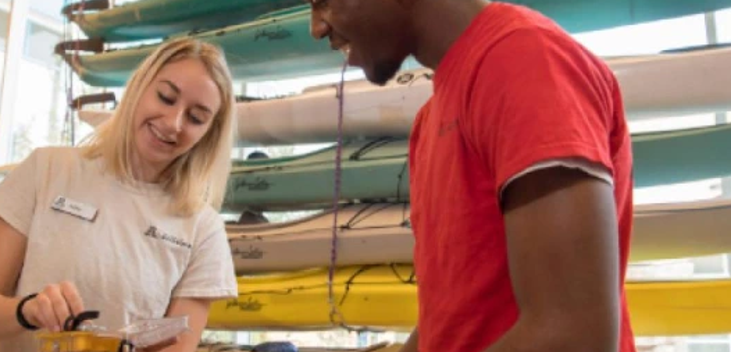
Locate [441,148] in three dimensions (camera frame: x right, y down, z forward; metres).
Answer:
(0.07, -0.02, 0.63)

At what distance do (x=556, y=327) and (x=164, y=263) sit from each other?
2.88 feet

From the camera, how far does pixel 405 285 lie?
192 cm

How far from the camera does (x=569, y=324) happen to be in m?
0.47

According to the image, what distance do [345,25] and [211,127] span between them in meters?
0.77

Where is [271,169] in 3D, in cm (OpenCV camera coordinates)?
(-31, -2, 235)

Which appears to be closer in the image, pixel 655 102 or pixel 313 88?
pixel 655 102

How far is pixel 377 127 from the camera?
218 centimetres

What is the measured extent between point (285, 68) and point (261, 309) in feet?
2.60

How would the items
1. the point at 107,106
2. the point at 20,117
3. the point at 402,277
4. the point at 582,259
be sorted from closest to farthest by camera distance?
the point at 582,259, the point at 402,277, the point at 107,106, the point at 20,117

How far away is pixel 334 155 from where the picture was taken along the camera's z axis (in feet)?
7.57

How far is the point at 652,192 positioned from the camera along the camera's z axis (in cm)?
226

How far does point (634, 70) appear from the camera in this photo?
6.16 ft

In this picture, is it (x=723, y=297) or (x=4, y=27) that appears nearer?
(x=723, y=297)

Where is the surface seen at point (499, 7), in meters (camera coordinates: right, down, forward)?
(0.12, -0.15, 0.64)

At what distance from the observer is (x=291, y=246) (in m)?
2.17

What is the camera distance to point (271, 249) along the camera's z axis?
221 cm

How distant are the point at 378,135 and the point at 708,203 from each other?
939 mm

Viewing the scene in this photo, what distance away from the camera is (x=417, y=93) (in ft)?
6.84

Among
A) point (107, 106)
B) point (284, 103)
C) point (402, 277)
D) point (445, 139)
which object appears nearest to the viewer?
point (445, 139)

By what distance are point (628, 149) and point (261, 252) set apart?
5.68 feet

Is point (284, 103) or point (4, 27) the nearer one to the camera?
point (284, 103)

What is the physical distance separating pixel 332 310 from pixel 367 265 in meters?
0.17
